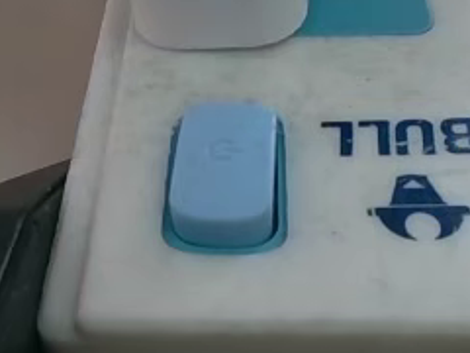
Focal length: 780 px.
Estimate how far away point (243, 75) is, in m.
0.089
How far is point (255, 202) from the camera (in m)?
0.081
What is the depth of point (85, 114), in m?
0.098
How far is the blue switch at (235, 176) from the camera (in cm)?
8.3
